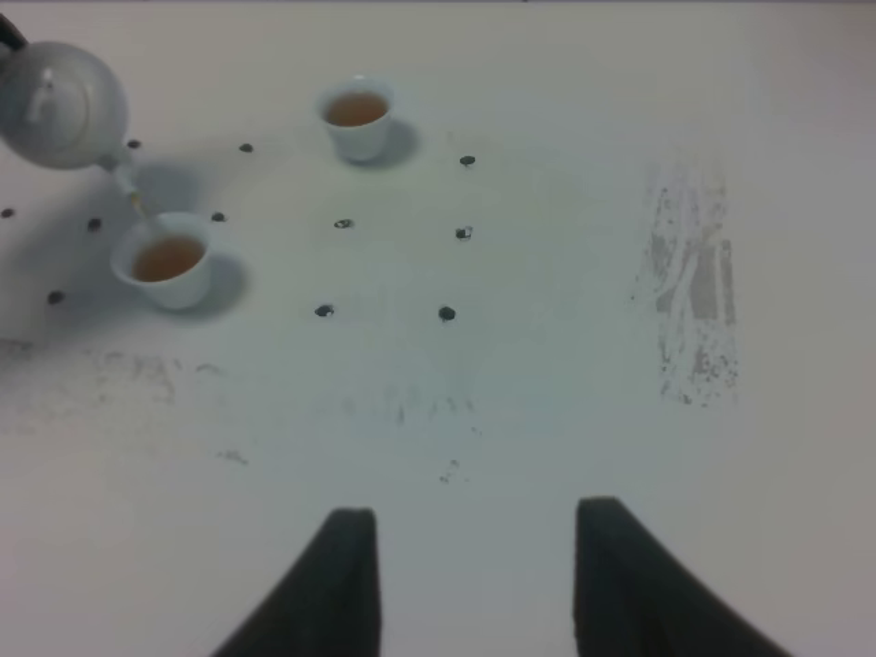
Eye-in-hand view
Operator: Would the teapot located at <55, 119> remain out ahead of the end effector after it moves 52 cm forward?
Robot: no
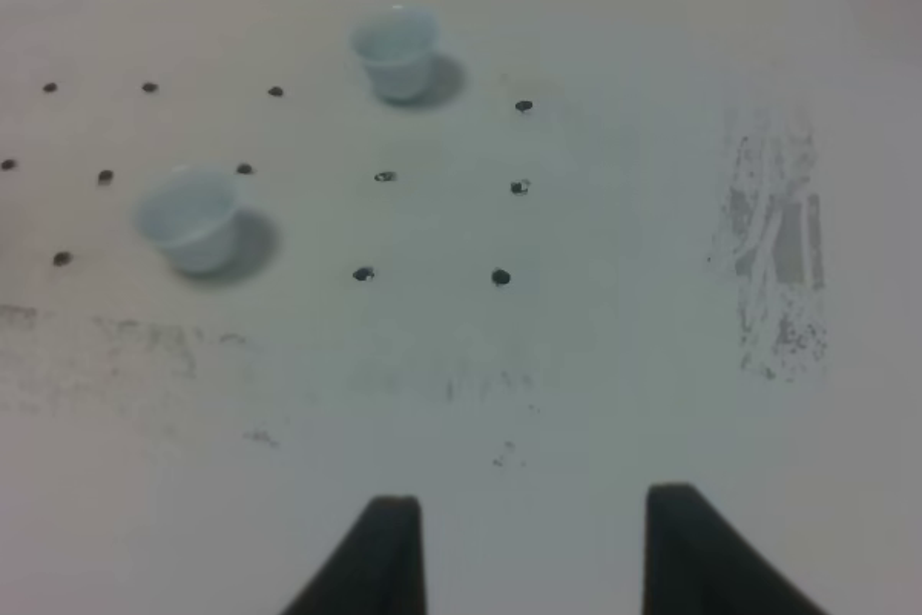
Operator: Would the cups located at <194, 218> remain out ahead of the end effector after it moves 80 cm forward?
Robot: no
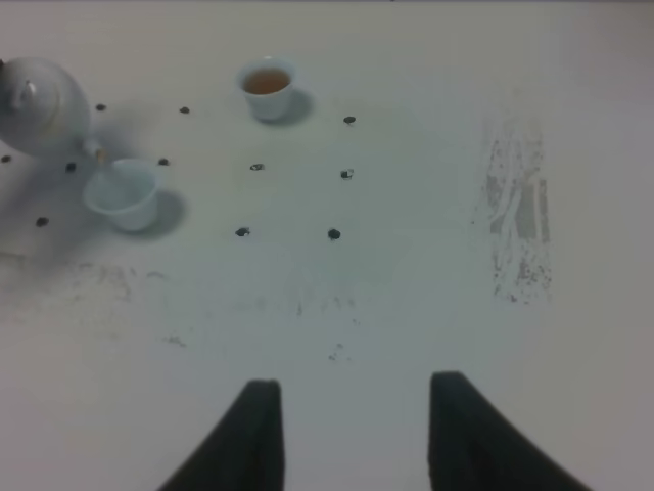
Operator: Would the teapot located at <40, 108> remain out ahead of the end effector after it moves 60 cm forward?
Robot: no
